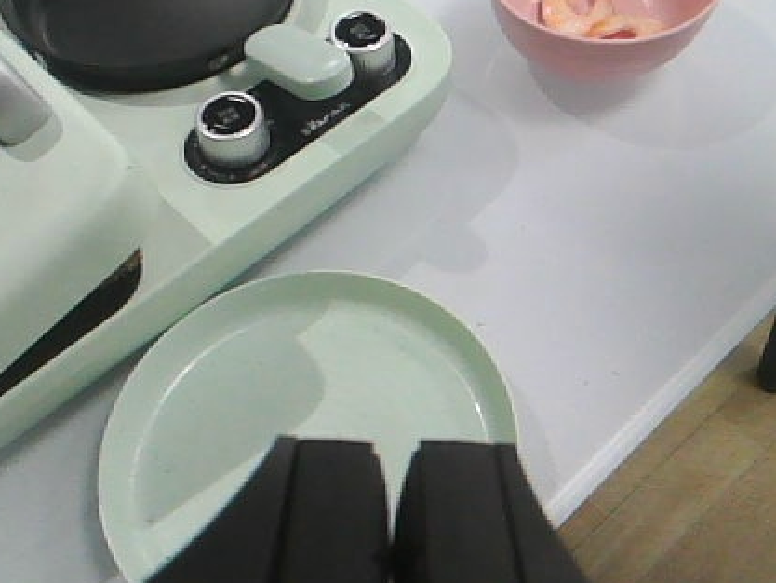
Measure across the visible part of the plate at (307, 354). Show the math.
Real size ≈ 17.7 cm
Edge pixels: (101, 459), (484, 351)
Apparent size = √((484 - 101)² + (459 - 351)²) = 398 px
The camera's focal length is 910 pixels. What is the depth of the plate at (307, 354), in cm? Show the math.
Depth = focal length · real size / apparent size = 910 · 17.7 / 398 = 40.5 cm
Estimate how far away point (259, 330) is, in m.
0.45
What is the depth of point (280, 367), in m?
0.44
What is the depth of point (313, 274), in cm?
44.3
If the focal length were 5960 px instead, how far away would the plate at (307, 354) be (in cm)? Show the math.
Depth = focal length · real size / apparent size = 5960 · 17.7 / 398 = 265.1 cm
